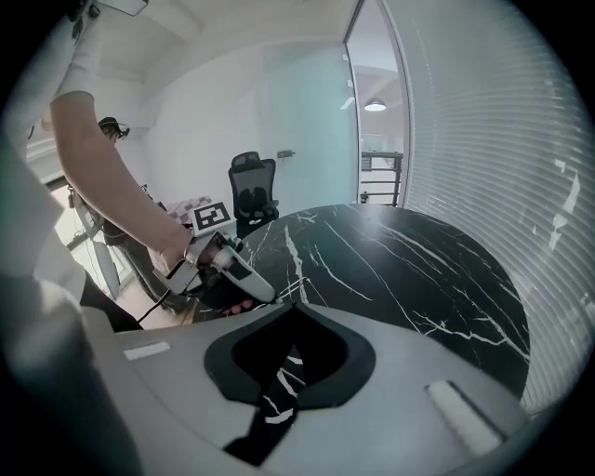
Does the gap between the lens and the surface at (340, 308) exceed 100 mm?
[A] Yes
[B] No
[A]
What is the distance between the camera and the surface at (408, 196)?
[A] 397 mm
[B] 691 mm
[B]
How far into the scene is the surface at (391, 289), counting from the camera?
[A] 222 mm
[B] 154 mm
[A]
